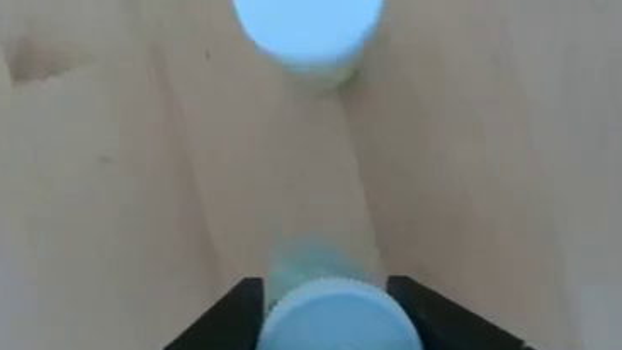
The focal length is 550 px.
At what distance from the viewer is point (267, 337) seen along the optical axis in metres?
0.080

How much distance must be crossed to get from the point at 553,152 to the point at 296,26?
9.2 cm

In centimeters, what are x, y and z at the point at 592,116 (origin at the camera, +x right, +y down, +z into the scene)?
(7.5, -1.5, 15.2)

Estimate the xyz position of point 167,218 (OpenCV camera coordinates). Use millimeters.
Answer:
(-44, 13, 162)

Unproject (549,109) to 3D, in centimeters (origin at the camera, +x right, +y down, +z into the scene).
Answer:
(6.4, -1.7, 15.3)

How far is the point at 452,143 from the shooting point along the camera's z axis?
155 millimetres

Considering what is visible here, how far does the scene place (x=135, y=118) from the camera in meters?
0.162

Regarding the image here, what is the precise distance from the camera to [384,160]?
0.514 ft

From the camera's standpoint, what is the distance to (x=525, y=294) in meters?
0.155

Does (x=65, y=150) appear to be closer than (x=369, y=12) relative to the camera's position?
No

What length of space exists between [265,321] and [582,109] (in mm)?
114

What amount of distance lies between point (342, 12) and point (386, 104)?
0.065 metres

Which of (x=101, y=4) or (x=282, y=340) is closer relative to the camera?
(x=282, y=340)

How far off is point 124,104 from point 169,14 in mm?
29

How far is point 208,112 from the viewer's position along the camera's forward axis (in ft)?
0.525

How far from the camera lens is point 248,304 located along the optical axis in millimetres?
85

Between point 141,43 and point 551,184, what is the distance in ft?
0.405

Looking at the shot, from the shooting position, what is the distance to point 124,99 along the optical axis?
0.530 ft

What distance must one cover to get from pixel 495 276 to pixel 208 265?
0.273 ft

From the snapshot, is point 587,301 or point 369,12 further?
point 587,301

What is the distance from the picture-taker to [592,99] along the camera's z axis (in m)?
0.152
